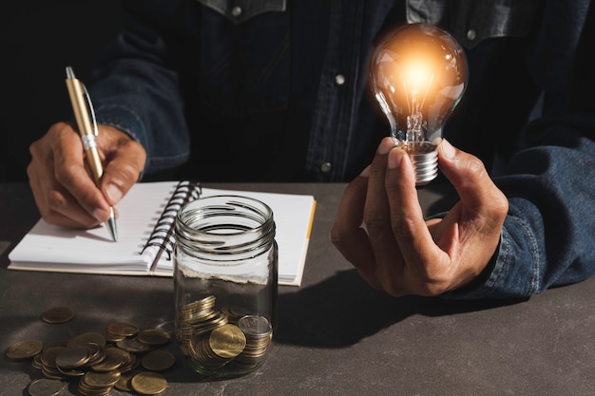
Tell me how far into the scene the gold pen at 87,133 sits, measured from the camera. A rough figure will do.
About 0.94 meters.
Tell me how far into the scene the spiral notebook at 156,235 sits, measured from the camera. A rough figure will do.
About 0.89 meters.
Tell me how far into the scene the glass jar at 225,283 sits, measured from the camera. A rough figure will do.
About 0.78 meters.
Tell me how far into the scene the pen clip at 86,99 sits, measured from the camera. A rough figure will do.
About 0.96 meters.
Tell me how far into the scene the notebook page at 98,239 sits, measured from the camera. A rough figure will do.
About 0.91 meters.
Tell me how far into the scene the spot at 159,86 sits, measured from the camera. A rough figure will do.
About 1.14 meters.
